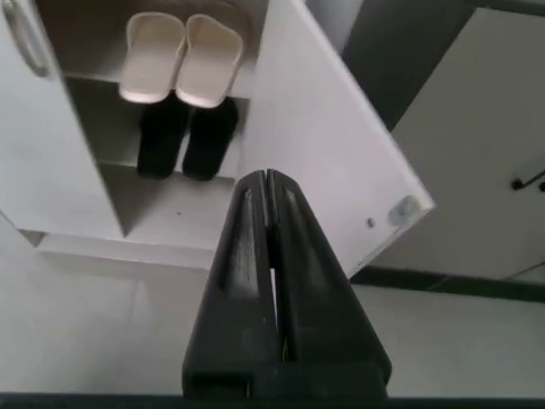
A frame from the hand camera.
Seen from the camera, the point at (136, 314) lies at a depth of 0.992m.
Between the point at (38, 245) and the point at (136, 314), the distance is 0.355m.
Looking through the camera, the point at (164, 170) is about 0.776m away.
The distance from the camera to the point at (534, 382) is 1.162m.
Along the camera's viewing axis, the point at (38, 297) is 0.965m out.
The straight-line distance between the point at (68, 319) and the point at (38, 297) is 0.109m.
The 3D distance between the point at (164, 170) and the point at (105, 340) comes to 0.521m.
The distance from the camera to the point at (105, 340) is 0.958m.
